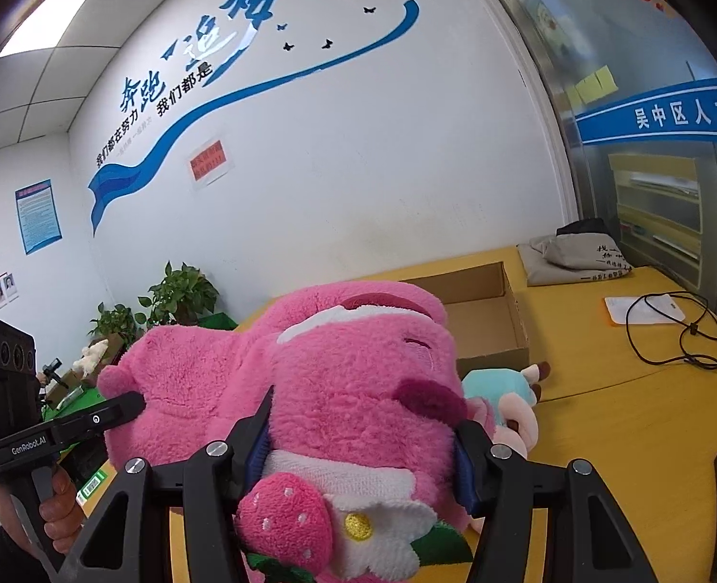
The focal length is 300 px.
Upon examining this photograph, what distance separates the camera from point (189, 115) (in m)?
1.108

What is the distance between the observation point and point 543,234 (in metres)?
0.939

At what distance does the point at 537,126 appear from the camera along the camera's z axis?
79.6 centimetres

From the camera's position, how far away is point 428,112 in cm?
89.6

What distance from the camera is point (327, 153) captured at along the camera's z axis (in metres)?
1.049

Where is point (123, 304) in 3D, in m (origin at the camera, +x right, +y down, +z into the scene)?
(-1.853, 0.060, 1.786)

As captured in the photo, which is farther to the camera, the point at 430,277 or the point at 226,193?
the point at 226,193

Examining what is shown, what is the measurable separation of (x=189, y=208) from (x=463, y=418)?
5.215 feet

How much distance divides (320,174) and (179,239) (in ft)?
2.947

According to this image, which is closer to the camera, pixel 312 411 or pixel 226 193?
pixel 312 411

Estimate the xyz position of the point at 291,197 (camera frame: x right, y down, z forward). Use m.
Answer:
(-0.275, -0.391, 1.154)

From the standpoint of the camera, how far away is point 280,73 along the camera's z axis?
954mm

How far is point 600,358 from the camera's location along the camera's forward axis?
1.111 ft

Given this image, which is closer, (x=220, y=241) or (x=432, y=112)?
(x=432, y=112)

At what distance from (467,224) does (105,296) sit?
263.3 cm

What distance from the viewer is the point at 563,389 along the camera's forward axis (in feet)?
1.065

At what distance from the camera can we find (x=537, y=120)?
78.7 cm

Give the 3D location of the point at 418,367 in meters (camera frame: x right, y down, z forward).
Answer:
(0.020, 0.025, 0.093)

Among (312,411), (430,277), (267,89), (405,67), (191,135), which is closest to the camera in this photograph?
(312,411)

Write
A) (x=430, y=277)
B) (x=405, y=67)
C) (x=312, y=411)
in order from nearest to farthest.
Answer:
(x=312, y=411) < (x=430, y=277) < (x=405, y=67)

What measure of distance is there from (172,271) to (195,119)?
2.727 ft

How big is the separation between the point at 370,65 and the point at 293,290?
1023 mm

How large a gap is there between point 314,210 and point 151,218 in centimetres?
108.4
